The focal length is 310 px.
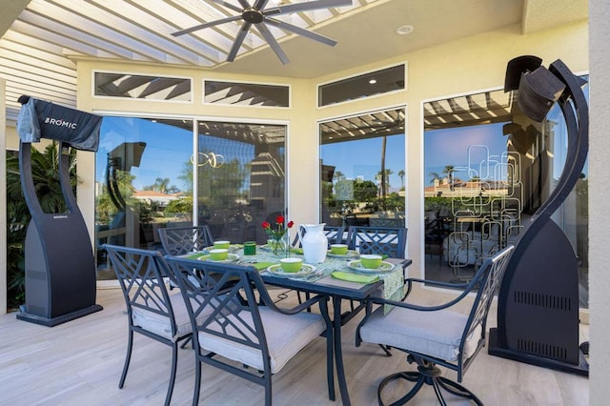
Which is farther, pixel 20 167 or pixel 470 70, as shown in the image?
pixel 470 70

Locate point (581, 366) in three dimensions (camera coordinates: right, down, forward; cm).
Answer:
(195, 115, 217)

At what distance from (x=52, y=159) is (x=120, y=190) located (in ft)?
2.74

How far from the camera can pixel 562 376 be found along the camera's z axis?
2.14 m

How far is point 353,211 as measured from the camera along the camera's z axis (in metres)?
4.70

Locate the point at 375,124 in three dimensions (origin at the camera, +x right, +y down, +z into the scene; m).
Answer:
(1.02, -1.15, 4.49)

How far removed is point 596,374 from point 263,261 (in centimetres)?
194

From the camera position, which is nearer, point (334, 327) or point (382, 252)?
point (334, 327)

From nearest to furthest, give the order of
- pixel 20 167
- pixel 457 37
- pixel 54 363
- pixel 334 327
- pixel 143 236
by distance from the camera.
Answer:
pixel 334 327 < pixel 54 363 < pixel 20 167 < pixel 457 37 < pixel 143 236

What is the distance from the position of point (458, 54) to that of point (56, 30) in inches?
184

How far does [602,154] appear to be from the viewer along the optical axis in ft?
2.13

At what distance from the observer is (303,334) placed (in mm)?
1764

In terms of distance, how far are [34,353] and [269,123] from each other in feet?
12.5

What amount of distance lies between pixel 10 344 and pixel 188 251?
1.60 m

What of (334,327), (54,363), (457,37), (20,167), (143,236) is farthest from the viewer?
(143,236)

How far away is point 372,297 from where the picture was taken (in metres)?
1.86

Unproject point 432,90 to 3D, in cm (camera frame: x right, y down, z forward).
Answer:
(165, -147, 400)

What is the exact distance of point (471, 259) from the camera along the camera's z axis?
3.91 meters

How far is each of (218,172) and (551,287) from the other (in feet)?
13.6

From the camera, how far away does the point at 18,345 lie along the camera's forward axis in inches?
104

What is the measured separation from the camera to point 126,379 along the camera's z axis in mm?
2137

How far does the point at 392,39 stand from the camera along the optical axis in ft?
12.3

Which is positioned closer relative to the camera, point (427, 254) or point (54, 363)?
point (54, 363)
